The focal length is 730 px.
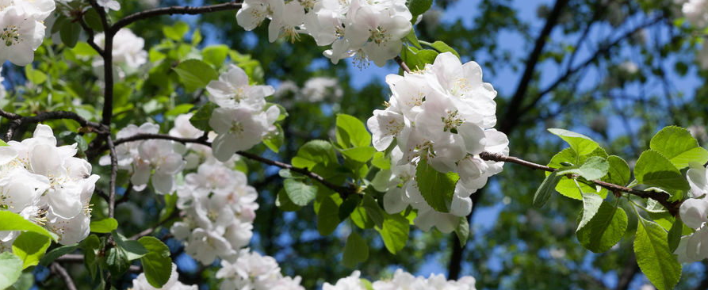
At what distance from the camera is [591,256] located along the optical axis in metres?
9.15

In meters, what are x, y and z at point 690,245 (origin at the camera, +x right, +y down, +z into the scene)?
(0.71, 0.21, 1.53)

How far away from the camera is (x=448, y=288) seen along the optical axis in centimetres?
266

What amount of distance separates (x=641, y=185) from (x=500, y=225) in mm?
7611

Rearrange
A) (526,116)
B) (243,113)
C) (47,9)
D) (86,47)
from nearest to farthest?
1. (47,9)
2. (243,113)
3. (86,47)
4. (526,116)

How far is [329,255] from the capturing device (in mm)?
7650

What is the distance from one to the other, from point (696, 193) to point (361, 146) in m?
0.93

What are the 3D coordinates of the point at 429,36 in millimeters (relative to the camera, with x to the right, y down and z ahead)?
(669, -960, 6527)

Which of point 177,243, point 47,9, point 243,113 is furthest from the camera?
point 177,243

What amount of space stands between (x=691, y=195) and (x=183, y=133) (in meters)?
1.94

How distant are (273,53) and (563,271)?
13.2ft

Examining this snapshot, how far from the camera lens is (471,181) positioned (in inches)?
60.3

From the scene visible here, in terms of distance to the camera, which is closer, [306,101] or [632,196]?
[632,196]

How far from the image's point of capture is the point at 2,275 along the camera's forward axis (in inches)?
46.1

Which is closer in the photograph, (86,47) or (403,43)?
(403,43)

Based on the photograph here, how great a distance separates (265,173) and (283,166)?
465 cm

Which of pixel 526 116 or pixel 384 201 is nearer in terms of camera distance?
pixel 384 201

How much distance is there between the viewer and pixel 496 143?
157 centimetres

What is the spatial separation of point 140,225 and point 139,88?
3.27 metres

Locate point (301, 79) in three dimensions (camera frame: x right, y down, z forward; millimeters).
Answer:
(-598, -749, 8459)

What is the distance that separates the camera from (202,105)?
2.33 meters

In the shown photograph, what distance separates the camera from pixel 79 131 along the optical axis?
2094 millimetres

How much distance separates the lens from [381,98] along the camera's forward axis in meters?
8.03
